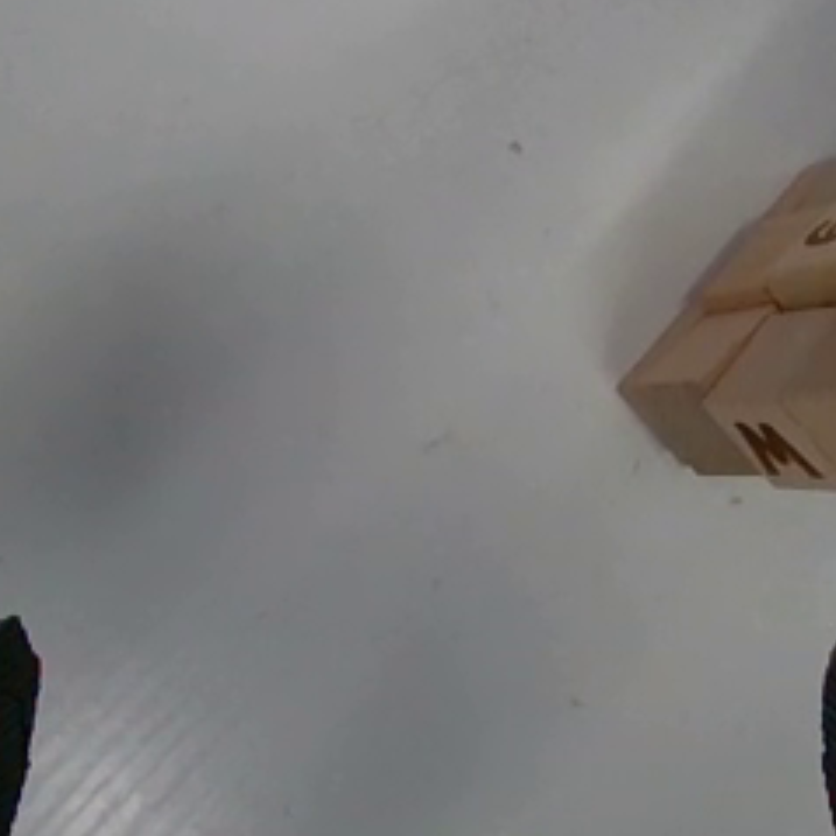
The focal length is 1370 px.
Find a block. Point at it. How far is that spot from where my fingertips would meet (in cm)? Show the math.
Where the fingertips would meet: at (419, 654), depth ~ 14.9 cm
Block: at (701, 344), depth ~ 33.8 cm
Forward = object depth - fingertip depth = 33.8 - 14.9 = 18.9 cm
Right of the fingertips ~ 6.2 cm
Down from the fingertips ~ -5.4 cm
Total distance = sqrt(forward**2 + right**2 + down**2) = sqrt(18.9**2 + 6.2**2 + (-5.4)**2) = 20.6 cm
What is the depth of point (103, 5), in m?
0.302
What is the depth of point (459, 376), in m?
0.340
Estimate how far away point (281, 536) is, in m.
0.322
